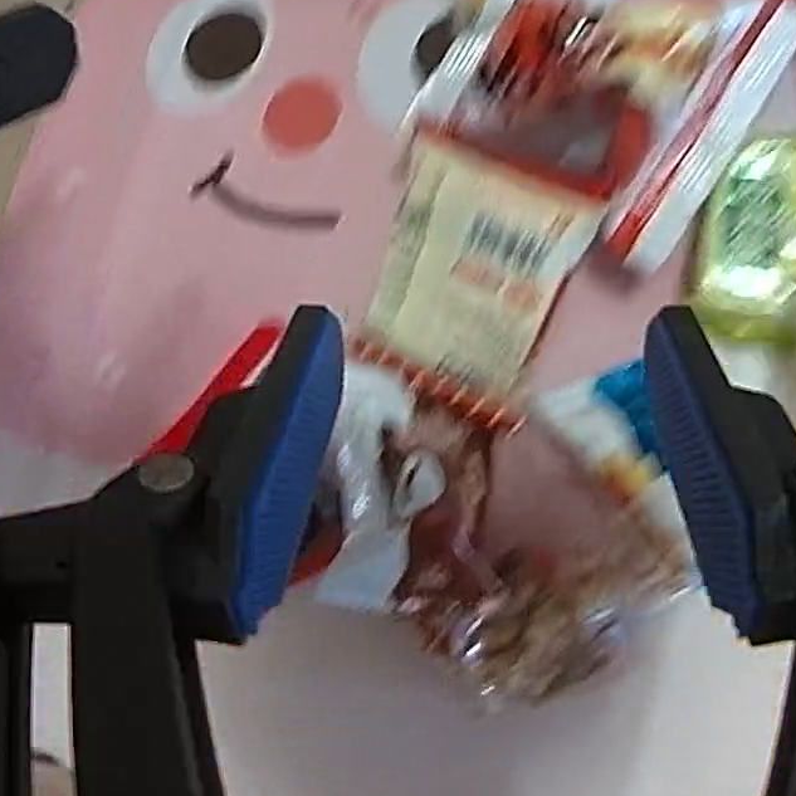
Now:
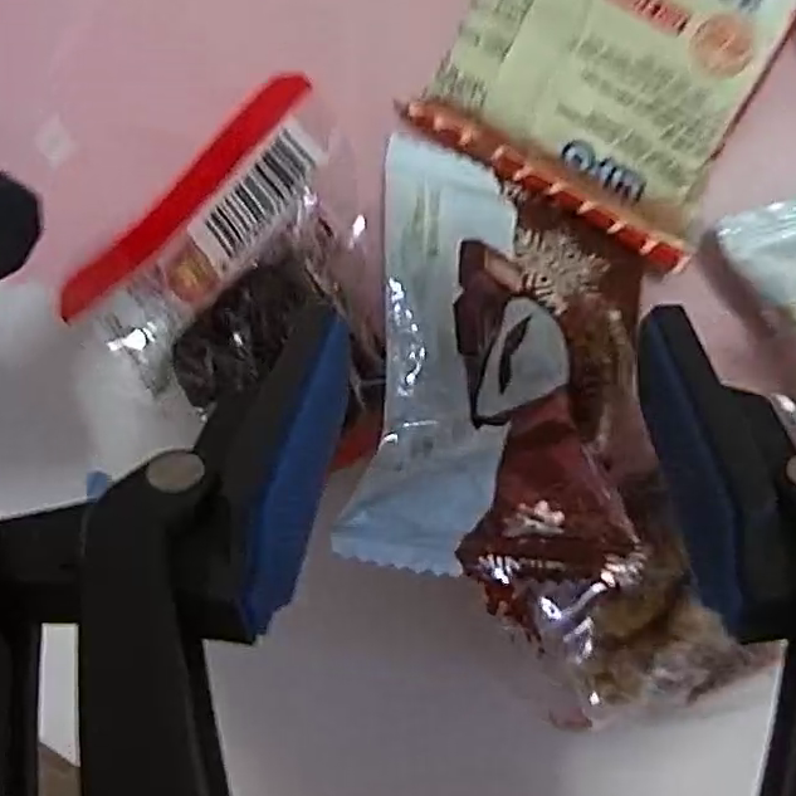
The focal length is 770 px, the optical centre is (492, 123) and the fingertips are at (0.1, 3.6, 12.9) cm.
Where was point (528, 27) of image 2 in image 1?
[410, 292]
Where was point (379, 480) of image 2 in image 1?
[336, 561]
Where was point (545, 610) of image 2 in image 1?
[455, 639]
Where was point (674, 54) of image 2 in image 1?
[494, 305]
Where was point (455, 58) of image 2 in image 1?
[370, 312]
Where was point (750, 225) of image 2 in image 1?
[558, 397]
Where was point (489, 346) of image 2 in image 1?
[397, 480]
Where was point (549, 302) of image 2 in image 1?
[433, 452]
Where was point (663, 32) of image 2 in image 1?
[486, 292]
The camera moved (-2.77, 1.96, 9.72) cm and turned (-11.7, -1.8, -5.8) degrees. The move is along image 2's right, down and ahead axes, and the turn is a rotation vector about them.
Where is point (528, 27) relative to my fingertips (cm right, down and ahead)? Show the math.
Same point in image 1: (410, 292)
Lens distortion: small
Without the rotation = (410, 292) rotated by (11.7, 1.8, 5.8) degrees = (428, 124)
Shift in x = 428 - 528 = -100 px
Pixels from centre = 428 - 492 = -64 px
Depth = (focal length * move right - pixels from centre * move ahead) / shift = (770 * (-2.77) - (-64) * 9.72) / (-100) = (-2132.9 - (-622.08)) / (-100) = -1510.82 / (-100) = 15.1 cm
Right of the camera = (x - centre x) * depth / focal length = (528 - 492) * 15.1 / 770 = 0.7 cm
Down from the camera = (y - centre y) * depth / focal length = (27 - 123) * 15.1 / 770 = -1.9 cm
Offset = (right, down, depth) - fingertips = (0.7, -1.9, 15.1) - (0.1, 3.6, 12.9) = (0.6, -5.5, 2.2) cm
Between the fingers? no
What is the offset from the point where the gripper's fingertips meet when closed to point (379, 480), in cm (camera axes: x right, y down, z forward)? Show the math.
Same point in image 1: (336, 561)
Lens distortion: too large to triangulate
Depth by eye: about 11.5 cm
Right of the camera: about -1.9 cm
Down from the camera: about 5.8 cm
Offset = (right, down, depth) - fingertips = (-1.9, 5.8, 11.5) - (0.1, 3.6, 12.9) = (-2.0, 2.2, -1.4) cm
Between the fingers? maybe
